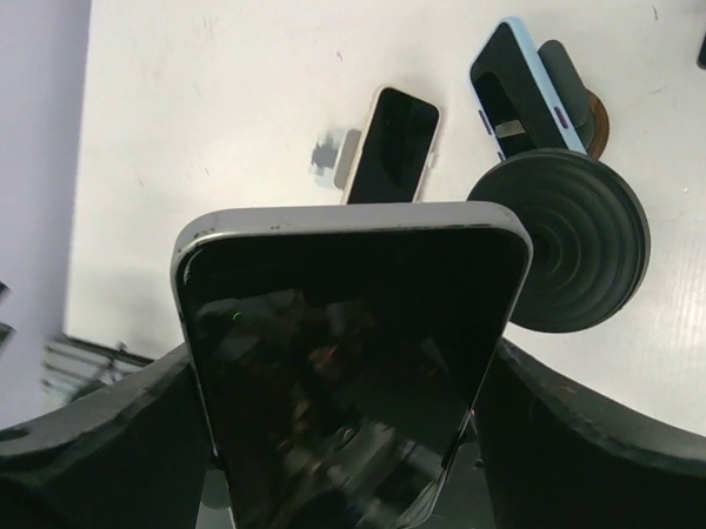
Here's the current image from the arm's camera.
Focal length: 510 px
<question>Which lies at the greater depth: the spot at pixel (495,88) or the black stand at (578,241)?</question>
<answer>spot at pixel (495,88)</answer>
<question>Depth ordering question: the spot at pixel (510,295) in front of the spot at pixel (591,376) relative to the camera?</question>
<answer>yes</answer>
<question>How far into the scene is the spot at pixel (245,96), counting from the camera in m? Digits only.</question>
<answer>0.662</answer>
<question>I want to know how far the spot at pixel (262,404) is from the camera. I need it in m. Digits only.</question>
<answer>0.119</answer>
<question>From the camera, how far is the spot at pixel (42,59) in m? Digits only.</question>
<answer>0.805</answer>
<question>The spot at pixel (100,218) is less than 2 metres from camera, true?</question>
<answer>yes</answer>
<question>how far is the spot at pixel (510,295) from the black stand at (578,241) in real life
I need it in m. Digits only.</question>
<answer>0.205</answer>
